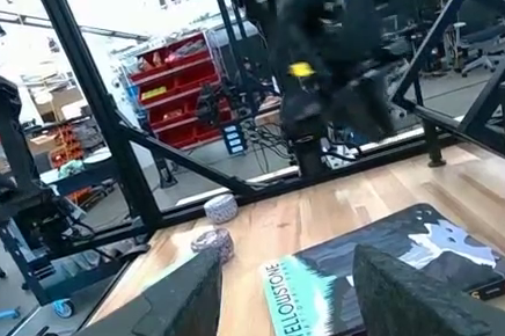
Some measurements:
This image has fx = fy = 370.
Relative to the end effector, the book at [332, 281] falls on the right.
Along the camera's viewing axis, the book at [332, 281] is 0.383 meters out.
